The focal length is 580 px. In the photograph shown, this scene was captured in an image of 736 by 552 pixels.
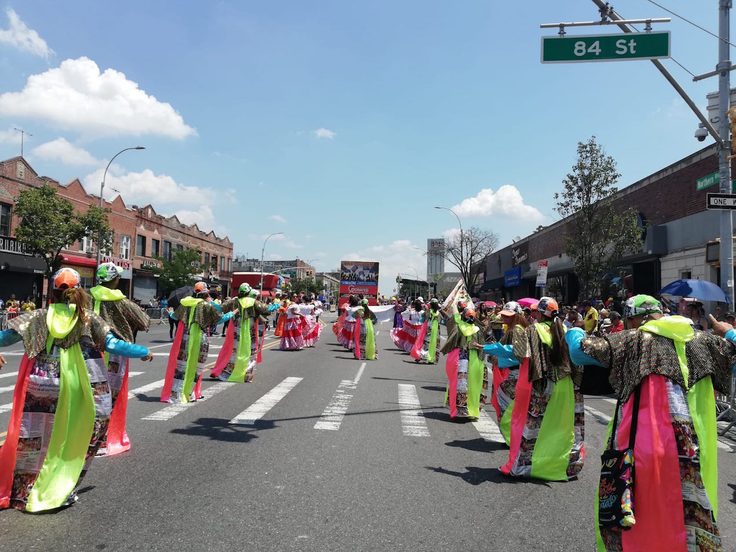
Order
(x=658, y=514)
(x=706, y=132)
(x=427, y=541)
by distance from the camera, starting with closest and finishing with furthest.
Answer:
(x=658, y=514), (x=427, y=541), (x=706, y=132)

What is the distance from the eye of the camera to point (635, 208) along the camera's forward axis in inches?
918

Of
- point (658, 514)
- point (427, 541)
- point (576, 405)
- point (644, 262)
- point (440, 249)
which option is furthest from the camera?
point (440, 249)

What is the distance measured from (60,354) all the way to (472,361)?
17.8 ft

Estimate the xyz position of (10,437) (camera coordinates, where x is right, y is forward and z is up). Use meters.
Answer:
(-2.58, 4.23, -1.17)

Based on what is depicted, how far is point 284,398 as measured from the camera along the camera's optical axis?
962 centimetres

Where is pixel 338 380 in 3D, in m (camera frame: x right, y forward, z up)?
(-0.61, 12.20, -2.18)

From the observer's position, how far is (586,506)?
188 inches

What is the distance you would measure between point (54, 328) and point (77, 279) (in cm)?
40

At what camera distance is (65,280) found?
4.41 m

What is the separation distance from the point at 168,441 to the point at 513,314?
424 cm

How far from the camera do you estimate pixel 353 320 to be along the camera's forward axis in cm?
1927

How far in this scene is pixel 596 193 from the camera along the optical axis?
1991 centimetres

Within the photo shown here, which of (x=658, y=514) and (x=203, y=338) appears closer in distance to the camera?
(x=658, y=514)

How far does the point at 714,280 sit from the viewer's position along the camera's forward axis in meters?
18.4

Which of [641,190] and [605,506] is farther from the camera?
[641,190]

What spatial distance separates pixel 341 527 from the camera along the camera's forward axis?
4.09 meters

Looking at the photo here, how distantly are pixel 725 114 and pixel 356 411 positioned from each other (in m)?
8.45

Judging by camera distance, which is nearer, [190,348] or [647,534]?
[647,534]

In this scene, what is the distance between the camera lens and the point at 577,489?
5270 mm

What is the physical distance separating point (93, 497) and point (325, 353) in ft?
46.6

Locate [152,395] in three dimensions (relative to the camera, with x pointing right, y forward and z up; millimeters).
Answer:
(-3467, 9391, -1917)

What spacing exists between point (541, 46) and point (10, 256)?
98.9 ft
